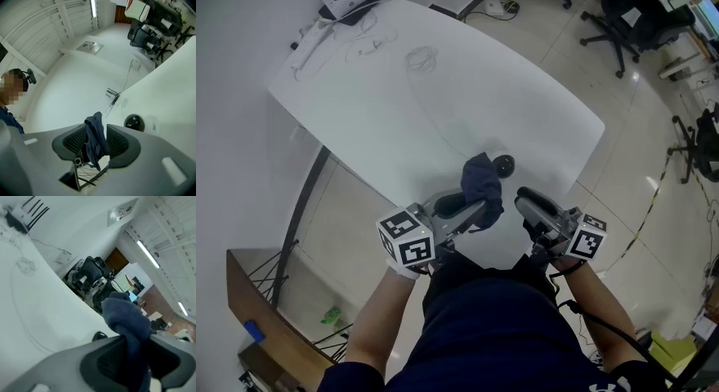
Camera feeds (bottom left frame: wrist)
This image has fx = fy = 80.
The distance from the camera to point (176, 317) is 342 centimeters.
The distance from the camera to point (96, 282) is 220 centimeters.
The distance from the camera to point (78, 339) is 28 centimeters.
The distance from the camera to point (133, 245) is 303 centimeters.
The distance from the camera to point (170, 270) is 229 centimeters.
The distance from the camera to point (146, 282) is 494 centimeters.
